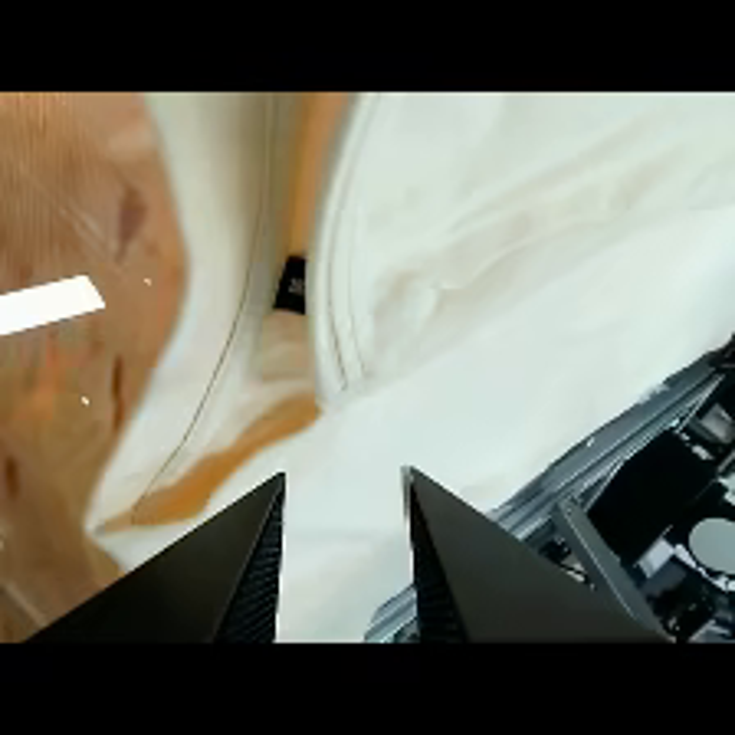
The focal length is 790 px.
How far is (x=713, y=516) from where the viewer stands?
0.773 meters

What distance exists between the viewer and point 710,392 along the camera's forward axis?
913mm

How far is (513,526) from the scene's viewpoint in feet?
2.228

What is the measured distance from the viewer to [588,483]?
73.7 cm

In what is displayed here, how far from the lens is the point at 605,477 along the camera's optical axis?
79.5 centimetres

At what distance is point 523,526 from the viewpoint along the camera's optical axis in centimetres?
68.5

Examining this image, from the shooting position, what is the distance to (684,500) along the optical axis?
78.4cm

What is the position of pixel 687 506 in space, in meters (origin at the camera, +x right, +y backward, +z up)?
(0.342, -0.782, -0.127)

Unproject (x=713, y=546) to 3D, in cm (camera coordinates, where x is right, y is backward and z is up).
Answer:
(36.4, -77.3, -16.4)

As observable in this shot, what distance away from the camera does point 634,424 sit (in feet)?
2.623

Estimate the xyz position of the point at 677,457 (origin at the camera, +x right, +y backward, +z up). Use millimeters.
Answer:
(341, -801, -80)

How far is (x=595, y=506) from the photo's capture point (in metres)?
0.848
